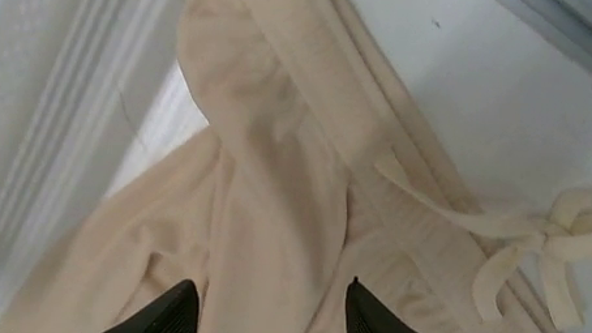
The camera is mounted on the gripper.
**Need to move the gripper toward the pale drawstring at [591, 225] — which way sideways should it go?**
right

**To reach the pale drawstring at [591, 225], does the thin fabric at [281, 205] need to go left or right, judging by the image?**
right

